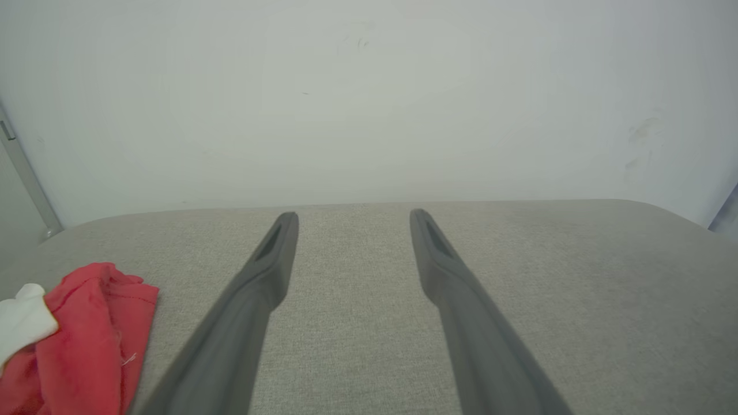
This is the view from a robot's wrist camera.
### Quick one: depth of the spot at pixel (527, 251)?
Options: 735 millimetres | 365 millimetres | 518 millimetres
365 millimetres

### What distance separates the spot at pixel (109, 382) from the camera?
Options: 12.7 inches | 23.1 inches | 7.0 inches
7.0 inches

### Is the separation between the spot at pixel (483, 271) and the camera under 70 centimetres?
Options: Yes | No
Yes

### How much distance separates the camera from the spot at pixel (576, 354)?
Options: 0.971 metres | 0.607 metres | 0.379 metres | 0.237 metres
0.237 metres

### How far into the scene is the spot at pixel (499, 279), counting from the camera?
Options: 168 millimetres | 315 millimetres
315 millimetres

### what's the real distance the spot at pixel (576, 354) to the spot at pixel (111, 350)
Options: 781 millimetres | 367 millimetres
367 millimetres

